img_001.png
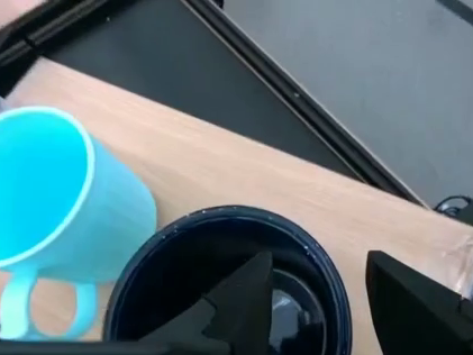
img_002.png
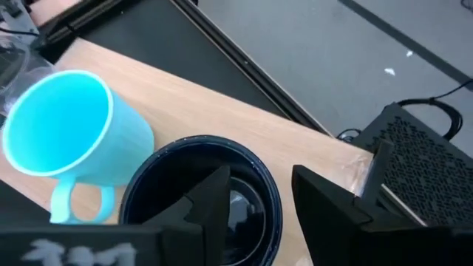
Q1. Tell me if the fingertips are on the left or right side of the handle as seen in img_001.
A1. right

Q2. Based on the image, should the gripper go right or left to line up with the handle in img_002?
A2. left

